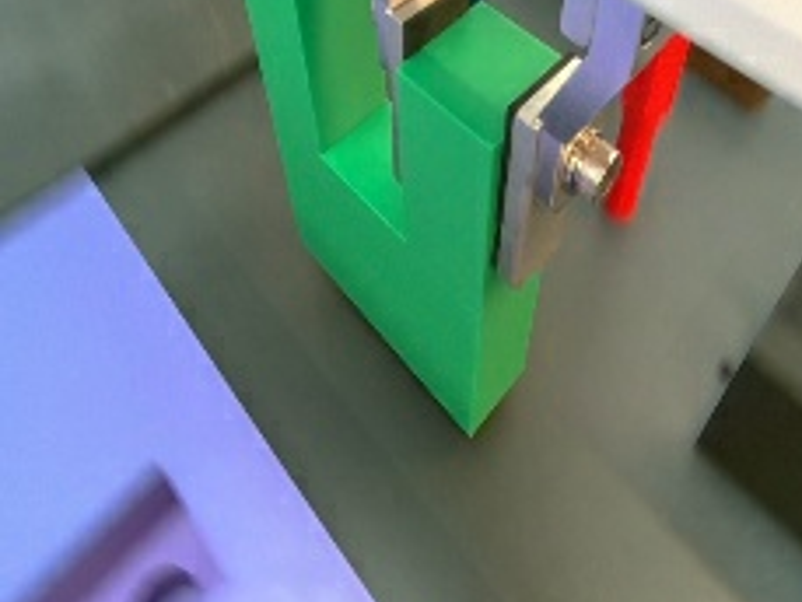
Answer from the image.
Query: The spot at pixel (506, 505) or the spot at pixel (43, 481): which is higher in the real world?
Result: spot at pixel (43, 481)
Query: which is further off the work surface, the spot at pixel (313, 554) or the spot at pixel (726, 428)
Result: spot at pixel (313, 554)
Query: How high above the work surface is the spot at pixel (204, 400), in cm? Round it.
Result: 5
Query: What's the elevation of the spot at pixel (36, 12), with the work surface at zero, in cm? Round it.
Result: 5
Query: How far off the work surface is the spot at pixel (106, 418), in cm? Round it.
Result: 5
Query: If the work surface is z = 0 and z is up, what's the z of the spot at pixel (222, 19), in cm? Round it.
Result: 2
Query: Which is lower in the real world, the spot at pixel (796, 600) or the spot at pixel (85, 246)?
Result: spot at pixel (796, 600)
